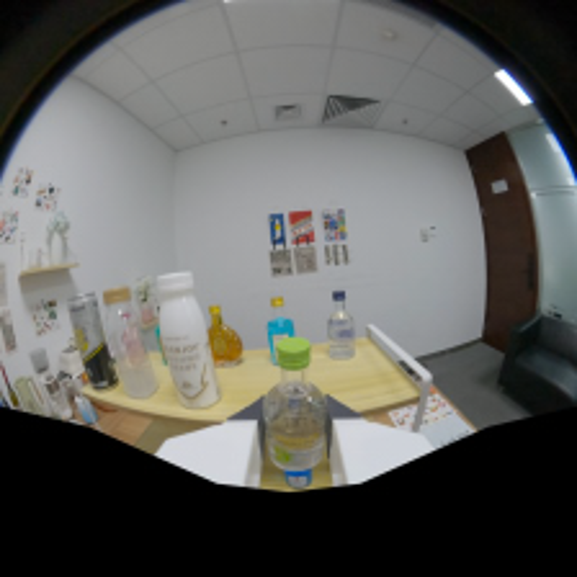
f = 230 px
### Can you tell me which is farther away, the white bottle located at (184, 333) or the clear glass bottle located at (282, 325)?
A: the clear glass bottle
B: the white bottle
A

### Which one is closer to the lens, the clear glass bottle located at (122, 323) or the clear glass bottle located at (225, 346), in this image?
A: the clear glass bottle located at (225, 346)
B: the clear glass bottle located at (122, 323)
B

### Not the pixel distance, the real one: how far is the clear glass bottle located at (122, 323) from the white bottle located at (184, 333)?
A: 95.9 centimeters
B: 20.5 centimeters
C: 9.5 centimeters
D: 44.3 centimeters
C

